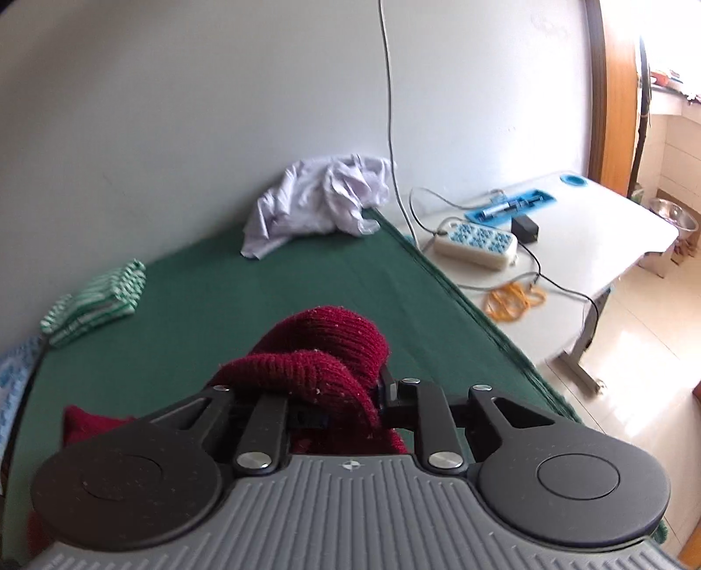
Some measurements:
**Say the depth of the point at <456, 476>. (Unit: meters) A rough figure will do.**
roughly 0.05 meters

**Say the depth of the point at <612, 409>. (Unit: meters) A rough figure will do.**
roughly 0.86 meters

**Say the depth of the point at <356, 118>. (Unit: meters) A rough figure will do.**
roughly 0.64 meters

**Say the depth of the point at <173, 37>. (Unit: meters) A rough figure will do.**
roughly 0.42 meters

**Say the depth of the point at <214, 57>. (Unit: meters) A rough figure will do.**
roughly 0.48 meters

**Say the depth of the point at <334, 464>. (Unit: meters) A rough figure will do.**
roughly 0.06 meters

